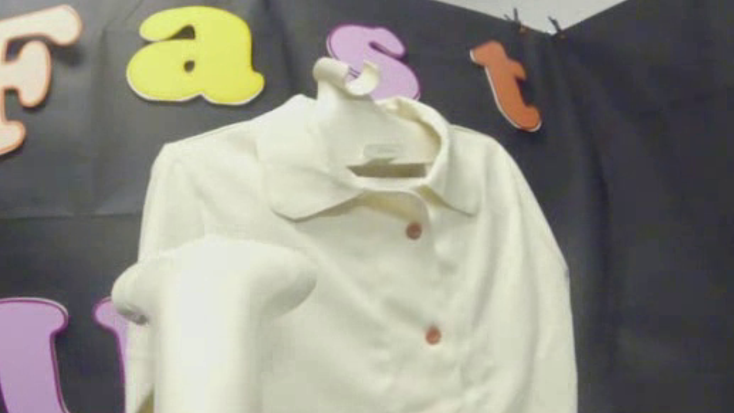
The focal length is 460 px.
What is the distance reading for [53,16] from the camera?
63.4 cm

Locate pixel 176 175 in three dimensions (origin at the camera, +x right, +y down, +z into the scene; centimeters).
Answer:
(-14.8, -3.1, 34.6)

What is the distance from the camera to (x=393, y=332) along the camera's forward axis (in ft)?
1.18

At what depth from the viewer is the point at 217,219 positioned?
1.105 ft

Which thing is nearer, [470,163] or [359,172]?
[359,172]

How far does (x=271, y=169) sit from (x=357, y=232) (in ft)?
0.29

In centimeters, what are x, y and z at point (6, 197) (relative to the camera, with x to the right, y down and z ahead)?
(-51.7, -2.8, 53.1)

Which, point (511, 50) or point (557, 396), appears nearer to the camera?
point (557, 396)

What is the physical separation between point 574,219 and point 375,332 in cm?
84.9

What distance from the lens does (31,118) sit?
1.904ft

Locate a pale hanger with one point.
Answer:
(354, 97)

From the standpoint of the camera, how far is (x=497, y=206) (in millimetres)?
484

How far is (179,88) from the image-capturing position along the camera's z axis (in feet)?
2.36

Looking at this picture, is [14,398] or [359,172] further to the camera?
[14,398]

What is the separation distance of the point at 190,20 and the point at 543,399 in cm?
88.1

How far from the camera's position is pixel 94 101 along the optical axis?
25.24 inches

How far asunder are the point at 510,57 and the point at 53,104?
1.11 meters

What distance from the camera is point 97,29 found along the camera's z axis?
2.253ft
